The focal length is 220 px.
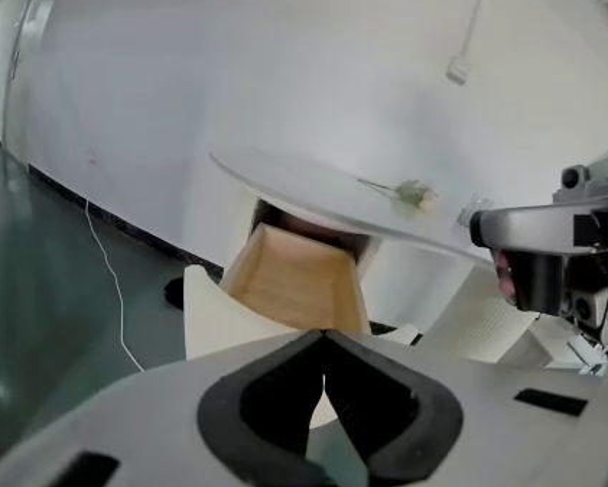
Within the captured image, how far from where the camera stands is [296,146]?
0.840 metres

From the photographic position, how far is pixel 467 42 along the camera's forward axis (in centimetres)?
53.4

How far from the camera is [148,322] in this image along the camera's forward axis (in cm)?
81.3

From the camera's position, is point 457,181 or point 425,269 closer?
point 457,181

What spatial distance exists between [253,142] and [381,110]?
1.791 ft

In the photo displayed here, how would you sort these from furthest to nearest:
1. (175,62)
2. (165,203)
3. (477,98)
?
(165,203), (175,62), (477,98)

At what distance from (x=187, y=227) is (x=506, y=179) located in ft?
5.211

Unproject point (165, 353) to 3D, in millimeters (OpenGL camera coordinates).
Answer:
(-537, -430, -737)

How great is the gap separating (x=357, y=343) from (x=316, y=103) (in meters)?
0.892

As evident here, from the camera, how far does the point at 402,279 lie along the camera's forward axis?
102.7 centimetres

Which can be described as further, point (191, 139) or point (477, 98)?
point (191, 139)

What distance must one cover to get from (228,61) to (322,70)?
412 mm

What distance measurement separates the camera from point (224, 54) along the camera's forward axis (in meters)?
0.719

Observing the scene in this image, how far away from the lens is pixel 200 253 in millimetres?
1135

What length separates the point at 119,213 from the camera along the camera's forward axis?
1.141 metres

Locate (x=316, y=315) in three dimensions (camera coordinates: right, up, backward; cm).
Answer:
(2.6, -15.1, -44.4)

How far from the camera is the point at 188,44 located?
711 millimetres

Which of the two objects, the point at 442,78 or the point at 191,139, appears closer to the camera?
the point at 442,78

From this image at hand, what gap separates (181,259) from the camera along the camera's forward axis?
1.173 meters

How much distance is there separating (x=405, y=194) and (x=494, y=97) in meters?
0.640

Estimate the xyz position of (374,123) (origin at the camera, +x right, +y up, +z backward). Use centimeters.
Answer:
(27.5, 47.2, -75.3)

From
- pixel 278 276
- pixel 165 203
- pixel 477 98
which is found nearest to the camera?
pixel 278 276

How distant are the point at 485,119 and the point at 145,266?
1.793m
